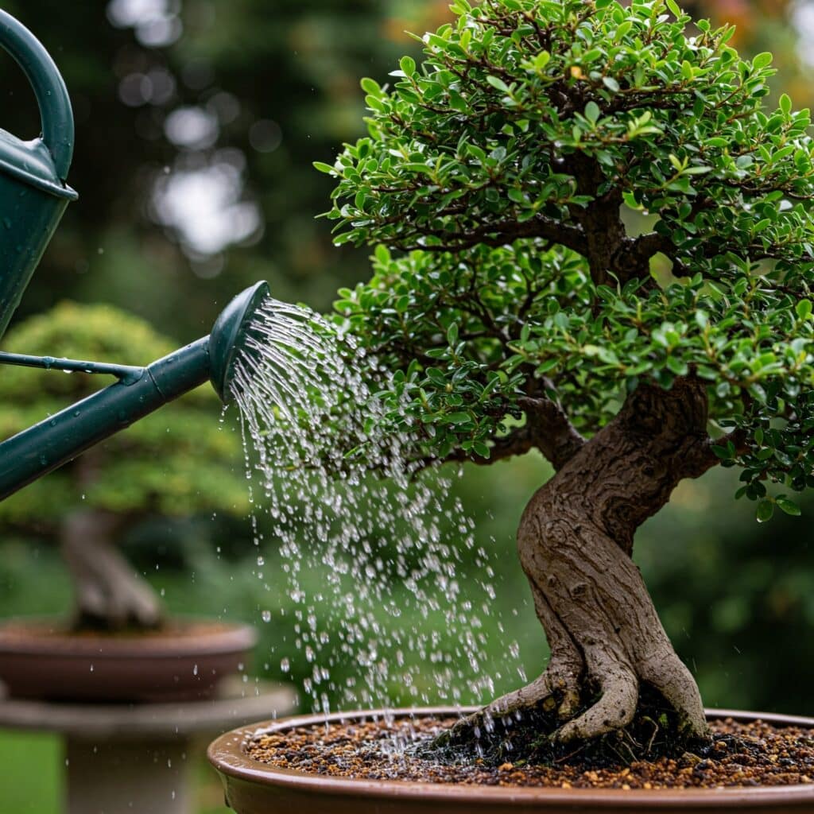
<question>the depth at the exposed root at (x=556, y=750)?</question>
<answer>~885 mm.</answer>
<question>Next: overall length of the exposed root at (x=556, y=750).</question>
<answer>~160 mm.</answer>
